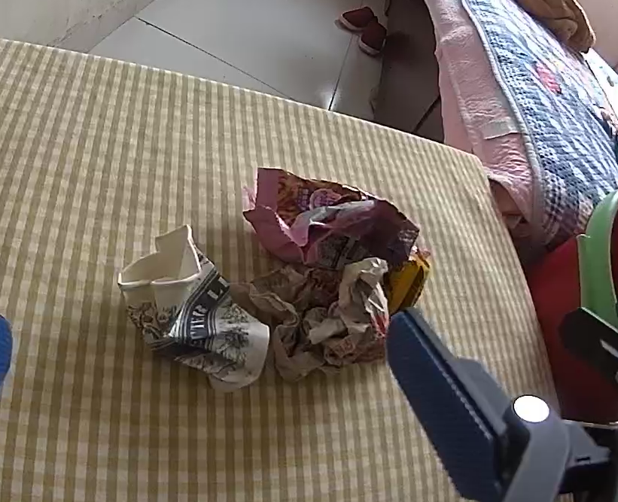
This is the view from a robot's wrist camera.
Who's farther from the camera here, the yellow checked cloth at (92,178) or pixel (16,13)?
pixel (16,13)

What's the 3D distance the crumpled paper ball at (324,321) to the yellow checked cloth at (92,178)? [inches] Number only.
6.7

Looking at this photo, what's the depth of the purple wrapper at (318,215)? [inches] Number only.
10.2

